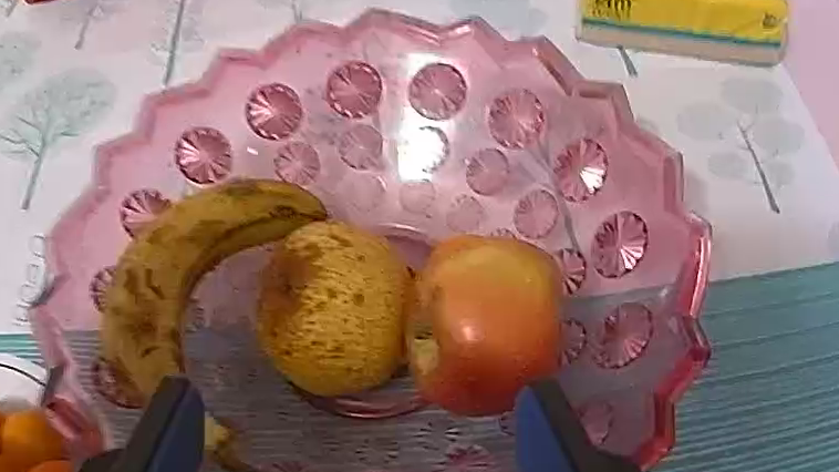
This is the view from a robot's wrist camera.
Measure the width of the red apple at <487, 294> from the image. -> 0.055 metres
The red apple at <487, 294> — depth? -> 0.232 metres
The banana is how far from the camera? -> 0.301 metres
